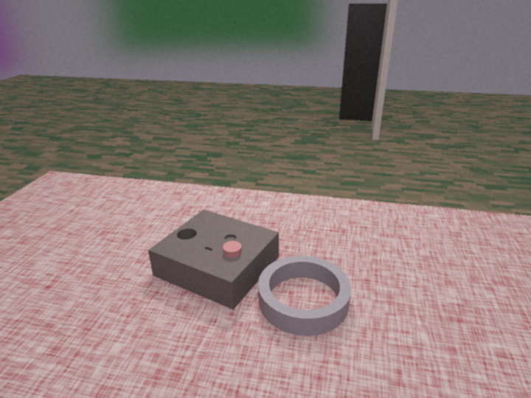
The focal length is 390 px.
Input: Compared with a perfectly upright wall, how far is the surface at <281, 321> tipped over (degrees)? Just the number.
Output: 0
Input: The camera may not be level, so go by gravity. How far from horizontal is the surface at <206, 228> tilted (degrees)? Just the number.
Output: 0
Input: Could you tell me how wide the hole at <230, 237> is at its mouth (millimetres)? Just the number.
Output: 15
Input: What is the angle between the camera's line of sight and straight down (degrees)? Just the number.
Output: 61
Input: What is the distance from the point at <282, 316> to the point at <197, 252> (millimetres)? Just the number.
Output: 126
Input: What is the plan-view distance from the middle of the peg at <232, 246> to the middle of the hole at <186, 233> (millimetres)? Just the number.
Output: 70
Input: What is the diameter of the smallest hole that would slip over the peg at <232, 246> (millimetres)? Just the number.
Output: 21
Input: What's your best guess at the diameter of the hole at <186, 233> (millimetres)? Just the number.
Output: 24
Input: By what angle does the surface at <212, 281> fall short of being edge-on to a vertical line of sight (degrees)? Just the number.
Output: 0
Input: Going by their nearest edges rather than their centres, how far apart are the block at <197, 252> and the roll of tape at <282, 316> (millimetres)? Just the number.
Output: 10
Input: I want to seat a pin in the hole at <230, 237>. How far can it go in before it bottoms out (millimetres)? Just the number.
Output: 4
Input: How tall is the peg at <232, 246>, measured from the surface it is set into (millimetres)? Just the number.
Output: 9
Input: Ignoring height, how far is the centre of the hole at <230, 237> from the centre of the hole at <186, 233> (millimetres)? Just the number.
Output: 55
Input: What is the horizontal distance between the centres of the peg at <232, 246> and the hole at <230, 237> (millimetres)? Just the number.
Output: 30
